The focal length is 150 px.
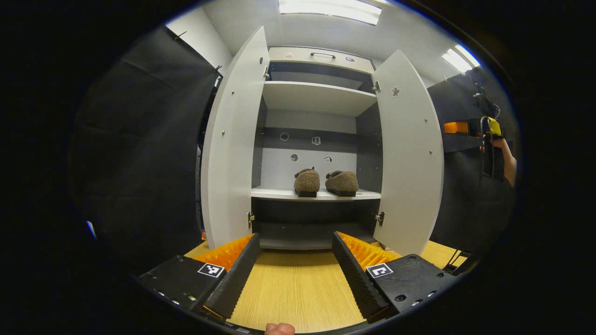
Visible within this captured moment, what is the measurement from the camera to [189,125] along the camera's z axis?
0.738 m

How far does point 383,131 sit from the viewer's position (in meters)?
0.460

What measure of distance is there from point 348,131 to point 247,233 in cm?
71.2

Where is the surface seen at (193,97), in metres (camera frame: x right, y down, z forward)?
(-0.714, -0.559, 0.726)

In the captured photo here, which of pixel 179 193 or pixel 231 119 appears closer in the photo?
pixel 231 119

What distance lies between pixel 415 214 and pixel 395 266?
32.1cm

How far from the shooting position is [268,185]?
73.4 centimetres

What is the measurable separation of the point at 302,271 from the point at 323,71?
35.84 inches

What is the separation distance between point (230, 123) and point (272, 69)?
1.621 ft

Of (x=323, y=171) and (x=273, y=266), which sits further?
(x=323, y=171)

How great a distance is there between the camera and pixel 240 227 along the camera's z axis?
33.0cm

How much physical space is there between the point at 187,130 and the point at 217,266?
0.992m

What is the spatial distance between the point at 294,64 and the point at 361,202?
752mm

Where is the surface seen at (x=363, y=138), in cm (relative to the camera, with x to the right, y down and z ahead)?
(31.7, -16.6, 64.9)

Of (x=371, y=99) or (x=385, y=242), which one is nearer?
(x=385, y=242)

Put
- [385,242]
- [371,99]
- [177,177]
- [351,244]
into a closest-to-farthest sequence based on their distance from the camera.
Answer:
[351,244], [385,242], [371,99], [177,177]

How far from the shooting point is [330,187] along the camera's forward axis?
1.649 ft

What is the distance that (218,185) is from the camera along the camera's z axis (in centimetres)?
22.5

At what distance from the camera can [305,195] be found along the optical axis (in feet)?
1.355

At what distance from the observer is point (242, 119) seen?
0.321m

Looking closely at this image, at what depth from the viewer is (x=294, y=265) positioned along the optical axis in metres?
0.436

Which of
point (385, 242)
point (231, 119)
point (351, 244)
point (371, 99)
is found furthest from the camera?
point (371, 99)

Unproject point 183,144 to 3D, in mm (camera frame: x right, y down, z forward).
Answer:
(-701, -171, 709)
